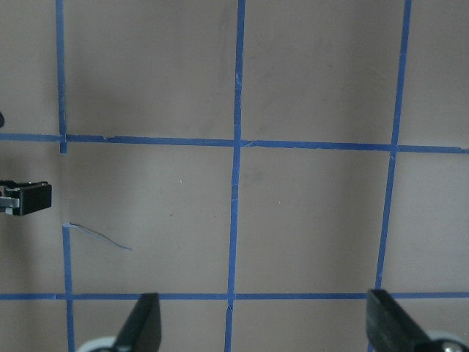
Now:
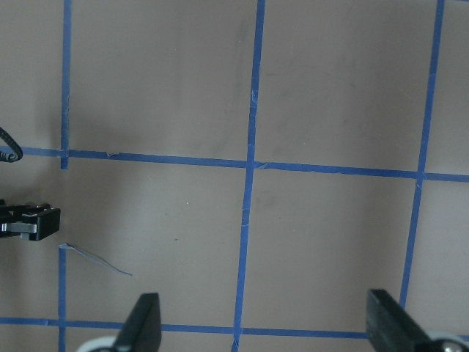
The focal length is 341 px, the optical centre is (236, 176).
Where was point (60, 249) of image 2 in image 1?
[64, 228]
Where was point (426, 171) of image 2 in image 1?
[398, 143]
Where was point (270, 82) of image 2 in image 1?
[252, 65]
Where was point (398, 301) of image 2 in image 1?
[377, 263]
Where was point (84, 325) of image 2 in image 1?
[89, 298]
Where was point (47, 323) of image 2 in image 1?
[55, 297]
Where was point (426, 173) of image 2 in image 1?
[399, 145]
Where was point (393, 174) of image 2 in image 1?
[369, 147]
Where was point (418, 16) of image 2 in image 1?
out of view
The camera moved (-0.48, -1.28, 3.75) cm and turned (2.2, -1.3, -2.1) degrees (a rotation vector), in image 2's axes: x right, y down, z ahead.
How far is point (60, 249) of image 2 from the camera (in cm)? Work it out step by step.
Same point in image 1: (64, 228)
Lens distortion: small
Corrected for the turn = (64, 228) rotated by (-2.2, 1.3, 2.1) degrees = (71, 235)
Shift in y = 235 - 249 = -14 px
Pixels from centre = 235 - 176 = 59 px
Depth = (focal length * move down - pixels from centre * move ahead) / shift = (341 * (-1.28) - 59 * 3.75) / (-14) = (-436.48 - 221.25) / (-14) = -657.73 / (-14) = 47.0 cm
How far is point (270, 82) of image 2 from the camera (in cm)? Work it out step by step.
Same point in image 1: (252, 65)
Lens distortion: small
Corrected for the turn = (252, 65) rotated by (-2.2, 1.3, 2.1) degrees = (263, 80)
Shift in x = 263 - 270 = -7 px, too small to triangulate
Estimated depth ~ 44.9 cm
